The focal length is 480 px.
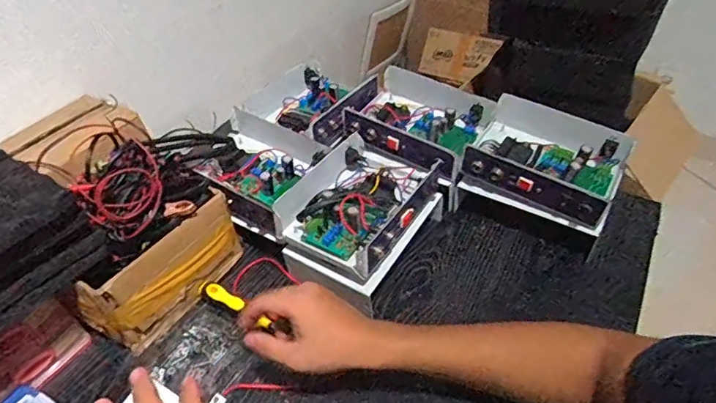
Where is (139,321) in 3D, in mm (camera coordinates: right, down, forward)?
(-273, 150, 604)

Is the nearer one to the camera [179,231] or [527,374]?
[527,374]

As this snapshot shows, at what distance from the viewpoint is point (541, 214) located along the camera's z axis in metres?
0.682

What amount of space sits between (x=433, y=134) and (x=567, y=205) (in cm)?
23.3

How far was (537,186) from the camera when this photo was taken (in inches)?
25.82

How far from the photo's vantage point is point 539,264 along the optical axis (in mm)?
717

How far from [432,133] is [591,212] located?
0.865 feet

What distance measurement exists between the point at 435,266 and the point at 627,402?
32.1cm

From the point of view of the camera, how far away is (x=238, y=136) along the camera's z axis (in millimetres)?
800

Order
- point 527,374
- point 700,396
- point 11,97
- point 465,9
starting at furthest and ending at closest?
point 465,9
point 11,97
point 527,374
point 700,396

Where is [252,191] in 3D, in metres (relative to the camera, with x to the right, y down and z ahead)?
(-0.154, -0.015, 0.710)

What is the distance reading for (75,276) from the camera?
0.546m

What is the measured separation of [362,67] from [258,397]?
156.3cm

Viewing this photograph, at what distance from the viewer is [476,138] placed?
778 millimetres

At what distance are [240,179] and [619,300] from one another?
0.580 m

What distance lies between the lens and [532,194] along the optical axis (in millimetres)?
670

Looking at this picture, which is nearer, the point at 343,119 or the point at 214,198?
the point at 214,198

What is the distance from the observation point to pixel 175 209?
600 millimetres

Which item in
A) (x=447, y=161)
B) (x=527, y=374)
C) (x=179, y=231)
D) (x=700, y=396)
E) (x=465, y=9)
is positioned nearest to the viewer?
(x=700, y=396)

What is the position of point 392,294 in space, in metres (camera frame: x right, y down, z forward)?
(0.048, 0.129, 0.674)

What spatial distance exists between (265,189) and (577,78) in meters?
0.774

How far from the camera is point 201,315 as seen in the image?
0.650 meters

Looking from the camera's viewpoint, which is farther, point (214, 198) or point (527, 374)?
point (214, 198)
